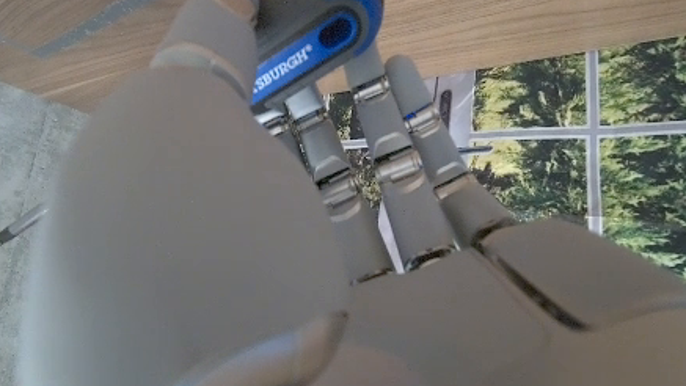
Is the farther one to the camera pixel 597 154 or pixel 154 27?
pixel 154 27

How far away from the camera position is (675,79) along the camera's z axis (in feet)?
1.140

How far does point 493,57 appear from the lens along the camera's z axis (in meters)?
0.412

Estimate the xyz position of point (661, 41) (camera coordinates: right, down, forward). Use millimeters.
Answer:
(310, -137, 359)

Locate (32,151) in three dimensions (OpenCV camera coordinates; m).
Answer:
(-0.646, -0.079, 0.686)

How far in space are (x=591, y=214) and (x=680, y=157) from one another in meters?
0.083

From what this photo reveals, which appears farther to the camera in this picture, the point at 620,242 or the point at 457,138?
the point at 457,138

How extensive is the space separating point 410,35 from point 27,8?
0.466 meters

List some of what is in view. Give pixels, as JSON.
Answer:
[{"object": "screwdriver", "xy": [314, 33]}]

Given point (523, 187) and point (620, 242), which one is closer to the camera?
point (620, 242)

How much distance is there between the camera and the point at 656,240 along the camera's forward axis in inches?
12.81

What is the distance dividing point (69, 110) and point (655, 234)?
0.999 m

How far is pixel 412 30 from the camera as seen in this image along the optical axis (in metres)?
0.378

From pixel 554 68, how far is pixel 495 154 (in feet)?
0.352

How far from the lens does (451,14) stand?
1.151 ft

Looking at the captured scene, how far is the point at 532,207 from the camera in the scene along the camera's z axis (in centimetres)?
37.4

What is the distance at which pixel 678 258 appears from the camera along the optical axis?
0.316 metres

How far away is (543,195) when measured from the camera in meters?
0.373
